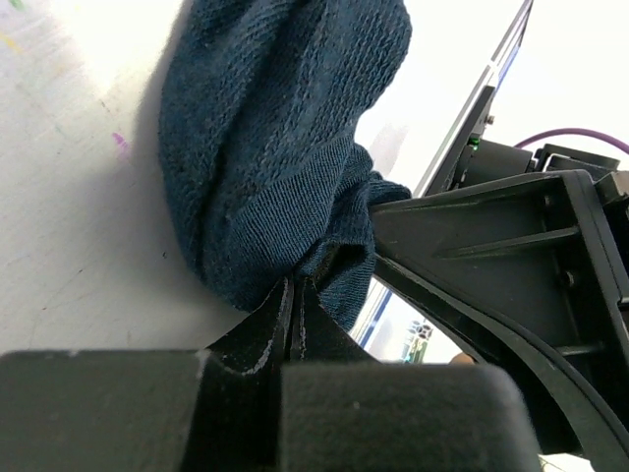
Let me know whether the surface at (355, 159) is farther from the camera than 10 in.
no
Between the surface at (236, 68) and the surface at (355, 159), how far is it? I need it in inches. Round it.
3 in
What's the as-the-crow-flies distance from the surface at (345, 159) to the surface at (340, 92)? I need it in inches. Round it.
1 in
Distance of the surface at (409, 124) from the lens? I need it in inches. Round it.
9 in
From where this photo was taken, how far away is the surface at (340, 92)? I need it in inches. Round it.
4 in
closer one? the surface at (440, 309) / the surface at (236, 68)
the surface at (236, 68)
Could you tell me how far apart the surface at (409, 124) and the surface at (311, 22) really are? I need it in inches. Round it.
6 in
